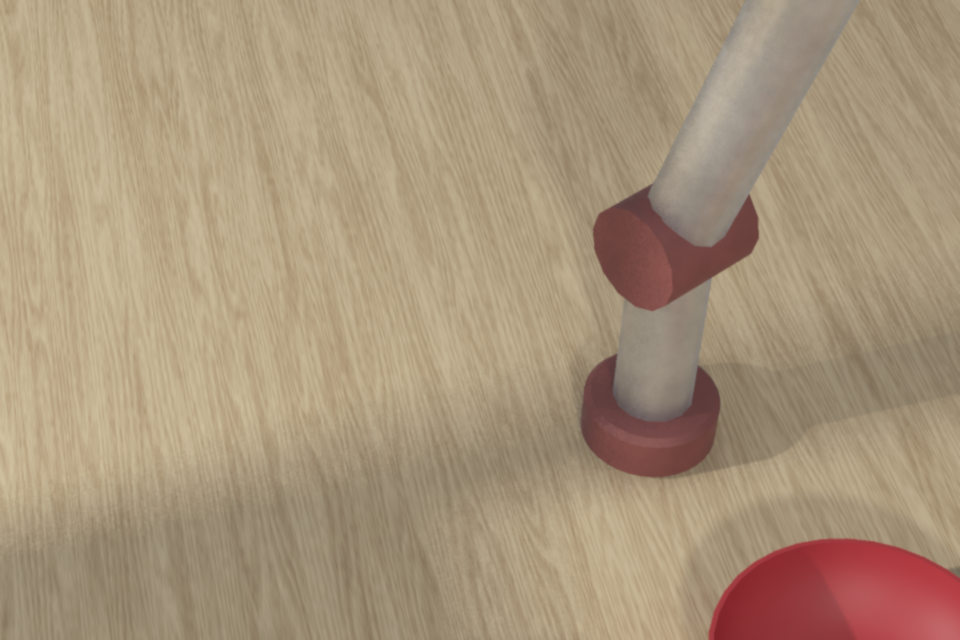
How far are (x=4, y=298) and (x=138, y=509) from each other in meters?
0.211

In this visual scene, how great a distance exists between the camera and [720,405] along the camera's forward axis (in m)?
1.264

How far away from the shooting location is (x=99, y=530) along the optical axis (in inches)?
47.68

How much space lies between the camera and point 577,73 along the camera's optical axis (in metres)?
1.554

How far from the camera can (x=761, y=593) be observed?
1.158 meters

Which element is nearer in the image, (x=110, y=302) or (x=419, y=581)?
(x=419, y=581)

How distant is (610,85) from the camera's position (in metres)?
1.545

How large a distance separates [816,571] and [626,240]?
0.723 feet

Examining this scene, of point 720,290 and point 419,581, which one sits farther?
point 720,290

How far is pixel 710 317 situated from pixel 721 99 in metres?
0.338

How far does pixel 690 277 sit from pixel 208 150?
18.25 inches

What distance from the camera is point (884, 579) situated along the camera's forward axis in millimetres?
1169

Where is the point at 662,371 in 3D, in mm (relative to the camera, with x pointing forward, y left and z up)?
(1216, -109, -31)

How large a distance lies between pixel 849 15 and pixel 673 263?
0.195m

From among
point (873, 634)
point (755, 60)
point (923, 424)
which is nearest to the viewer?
point (755, 60)

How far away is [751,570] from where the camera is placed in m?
1.145

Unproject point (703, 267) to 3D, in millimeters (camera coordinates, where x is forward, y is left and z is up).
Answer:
(1148, -126, 30)

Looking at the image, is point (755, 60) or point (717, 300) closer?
point (755, 60)

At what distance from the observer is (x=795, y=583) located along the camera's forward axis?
1167 millimetres

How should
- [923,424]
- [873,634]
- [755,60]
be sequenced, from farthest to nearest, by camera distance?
[923,424] > [873,634] > [755,60]

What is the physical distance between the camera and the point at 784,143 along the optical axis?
150.3 cm

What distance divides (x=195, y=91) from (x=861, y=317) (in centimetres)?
52.1

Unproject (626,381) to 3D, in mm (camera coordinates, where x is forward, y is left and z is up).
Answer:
(1235, -89, -37)
